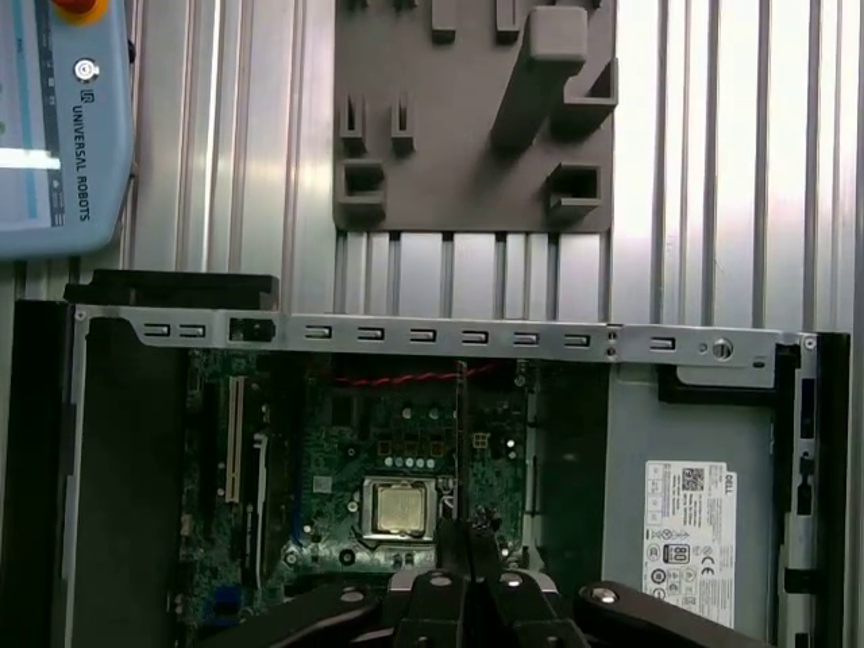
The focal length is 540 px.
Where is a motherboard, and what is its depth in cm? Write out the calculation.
Location: (326, 469)
Opposite edges: (183, 497), (524, 510)
Size in the image = sqrt((524 - 183)**2 + (510 - 497)**2) = 341 px
True size ~ 24.3 cm
Distance from the camera = focal length * true size / size in the image = 540 * 24.3 / 341 = 38.5 cm
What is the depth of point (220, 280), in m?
0.257
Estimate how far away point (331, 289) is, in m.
0.395
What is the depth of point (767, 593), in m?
0.241
